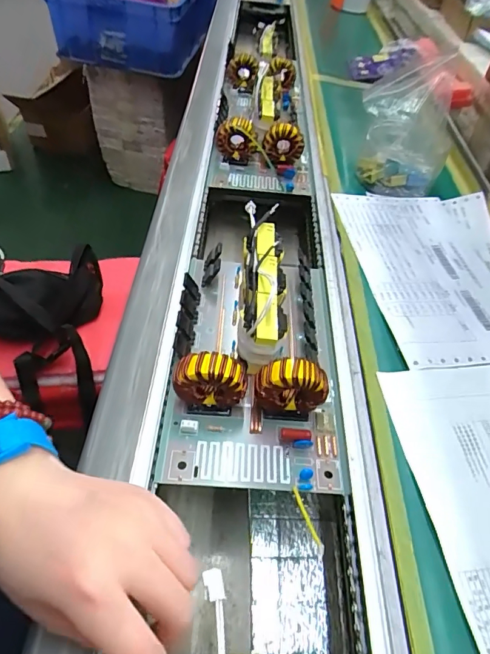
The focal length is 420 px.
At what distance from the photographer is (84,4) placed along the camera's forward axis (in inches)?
48.45

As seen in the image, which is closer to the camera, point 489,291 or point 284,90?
point 489,291

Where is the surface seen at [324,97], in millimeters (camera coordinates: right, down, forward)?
(133, -381, 704)

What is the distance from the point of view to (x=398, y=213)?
0.483 m

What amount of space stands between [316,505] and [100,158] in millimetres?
1752

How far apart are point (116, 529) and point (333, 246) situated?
0.337 metres

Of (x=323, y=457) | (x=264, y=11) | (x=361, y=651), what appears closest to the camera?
(x=361, y=651)

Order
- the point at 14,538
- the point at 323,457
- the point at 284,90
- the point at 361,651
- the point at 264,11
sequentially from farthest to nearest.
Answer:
the point at 264,11, the point at 284,90, the point at 323,457, the point at 361,651, the point at 14,538

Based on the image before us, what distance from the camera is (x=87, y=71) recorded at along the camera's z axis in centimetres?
149.2

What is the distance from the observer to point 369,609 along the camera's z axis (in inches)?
9.68

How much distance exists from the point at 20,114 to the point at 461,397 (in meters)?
2.170

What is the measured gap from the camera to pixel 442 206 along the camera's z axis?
50.1cm

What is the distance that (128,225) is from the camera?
1.886m

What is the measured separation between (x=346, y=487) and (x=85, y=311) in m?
0.554

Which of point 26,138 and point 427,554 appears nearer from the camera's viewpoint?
point 427,554

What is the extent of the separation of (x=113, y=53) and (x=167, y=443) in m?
1.429

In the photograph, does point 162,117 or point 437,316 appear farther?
point 162,117

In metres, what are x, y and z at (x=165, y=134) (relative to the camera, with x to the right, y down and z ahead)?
(-0.286, -0.697, 1.534)

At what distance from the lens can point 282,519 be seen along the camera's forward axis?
36.5 cm

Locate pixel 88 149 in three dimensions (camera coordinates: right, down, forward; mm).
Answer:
(-655, -744, 1777)

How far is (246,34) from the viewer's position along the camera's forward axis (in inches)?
51.89

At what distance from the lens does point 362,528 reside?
27.0 centimetres

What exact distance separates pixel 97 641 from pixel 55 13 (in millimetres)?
1688
